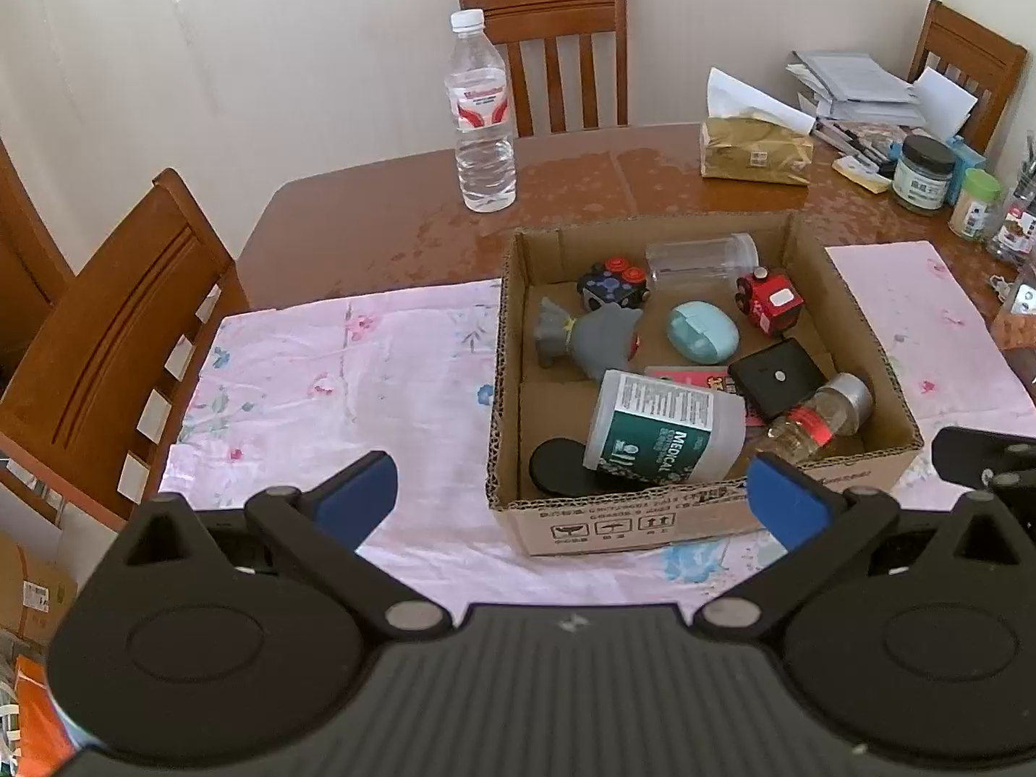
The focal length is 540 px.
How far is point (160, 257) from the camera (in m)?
0.49
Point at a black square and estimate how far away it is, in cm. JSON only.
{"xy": [757, 373], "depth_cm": 35.4}
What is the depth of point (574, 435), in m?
0.36
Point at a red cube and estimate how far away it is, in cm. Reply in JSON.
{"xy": [769, 302], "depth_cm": 37.5}
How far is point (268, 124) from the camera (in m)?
1.19
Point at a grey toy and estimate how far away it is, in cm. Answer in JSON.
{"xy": [597, 341], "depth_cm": 37.1}
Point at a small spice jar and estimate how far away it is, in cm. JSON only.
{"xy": [926, 164], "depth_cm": 50.3}
